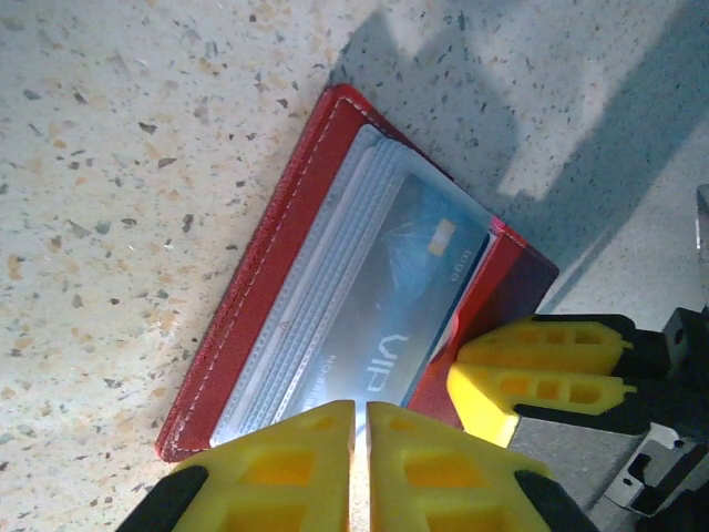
Of the open red holder at (278, 233) and the blue card at (410, 300), the camera is closer to the open red holder.
The vector from the spot at (124, 124) to the blue card at (410, 300) has a length of 90 mm.
Looking at the spot at (124, 124) and the spot at (330, 238), what sits nearer the lens is the spot at (124, 124).
Taking depth into account, the open red holder at (278, 233) and the spot at (312, 316) are 25 mm apart.
